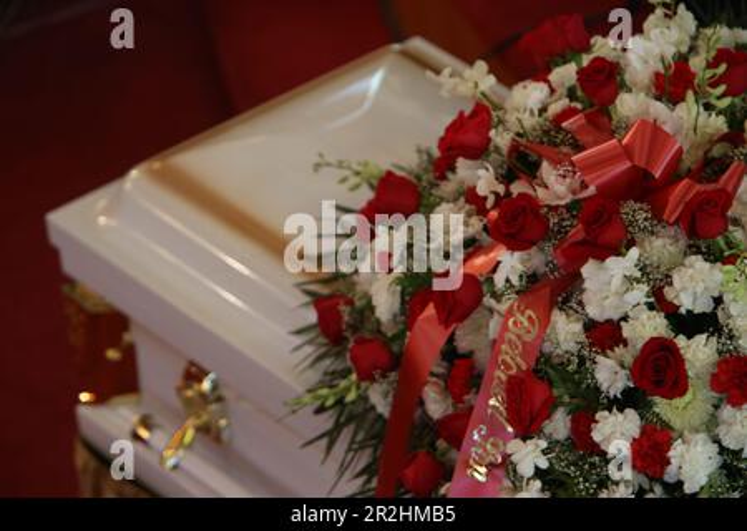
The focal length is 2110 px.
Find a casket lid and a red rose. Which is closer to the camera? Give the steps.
Casket lid: pixel (241, 211), depth ~ 281.9 cm
Red rose: pixel (463, 138), depth ~ 244.0 cm
Compare the depths: 244.0 < 281.9
Answer: red rose
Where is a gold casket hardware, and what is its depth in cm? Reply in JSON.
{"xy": [198, 414], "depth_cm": 289.2}
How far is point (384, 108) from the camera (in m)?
3.00
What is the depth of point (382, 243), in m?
2.47
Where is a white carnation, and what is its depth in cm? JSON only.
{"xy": [611, 286], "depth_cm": 225.2}
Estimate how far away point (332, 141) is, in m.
2.92
